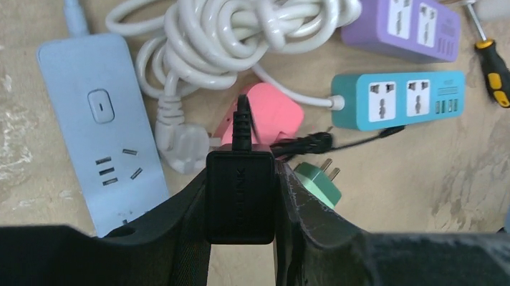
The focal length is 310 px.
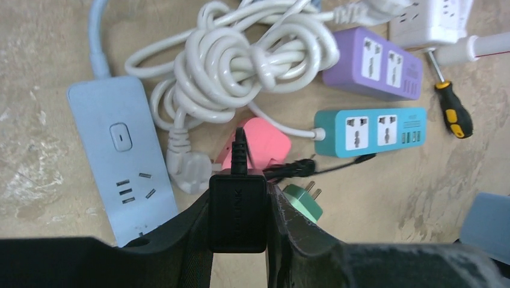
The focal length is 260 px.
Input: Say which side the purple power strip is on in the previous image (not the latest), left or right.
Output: Right.
